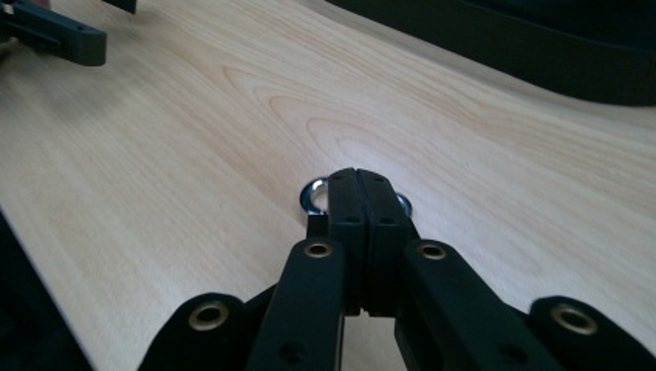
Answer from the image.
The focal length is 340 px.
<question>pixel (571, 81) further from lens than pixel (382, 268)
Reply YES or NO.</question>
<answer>YES</answer>
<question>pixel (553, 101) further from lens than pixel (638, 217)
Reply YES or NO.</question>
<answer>YES</answer>
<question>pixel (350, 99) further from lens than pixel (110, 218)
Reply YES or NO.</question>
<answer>YES</answer>
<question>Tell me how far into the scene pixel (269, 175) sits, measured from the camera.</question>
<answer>Around 161mm.</answer>
